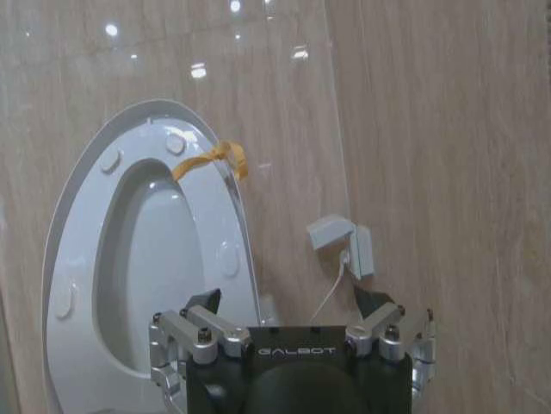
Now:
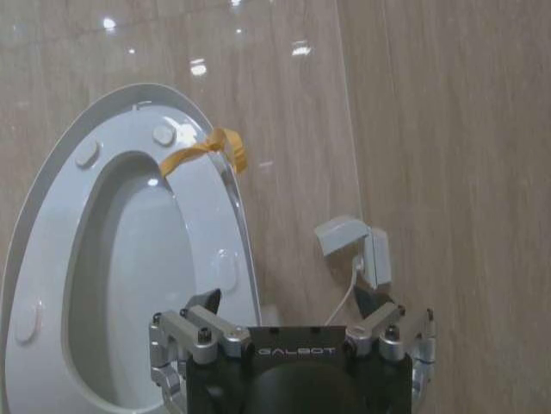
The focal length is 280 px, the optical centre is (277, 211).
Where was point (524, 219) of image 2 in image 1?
[461, 215]
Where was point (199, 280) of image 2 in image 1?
[206, 267]
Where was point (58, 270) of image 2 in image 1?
[87, 259]
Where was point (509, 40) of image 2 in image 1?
[448, 78]
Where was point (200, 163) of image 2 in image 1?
[206, 169]
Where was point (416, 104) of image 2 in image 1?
[389, 120]
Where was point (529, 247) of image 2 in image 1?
[464, 237]
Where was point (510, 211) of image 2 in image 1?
[453, 209]
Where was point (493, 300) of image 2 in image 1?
[444, 281]
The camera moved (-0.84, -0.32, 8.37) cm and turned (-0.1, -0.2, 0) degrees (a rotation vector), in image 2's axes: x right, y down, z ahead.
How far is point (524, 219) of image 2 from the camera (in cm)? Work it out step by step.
In image 1: (461, 215)
Lens distortion: small
Without the rotation = (461, 215) rotated by (0.1, 0.2, 0) degrees = (462, 215)
Disparity in x = 462 - 524 = -62 px
Pixels from centre = 462 - 277 = 185 px
Depth = (focal length · move right - pixels from centre · move ahead) / disparity = (280 · (-0.84) - 185 · 8.37) / (-62) = (-235.2 - 1548.45) / (-62) = -1783.65 / (-62) = 28.8 cm
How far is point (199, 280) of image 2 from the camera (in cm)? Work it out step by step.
In image 1: (206, 267)
Lens distortion: small, but non-square pixels can throw off triangulation
Depth by eye ≈ 41.2 cm
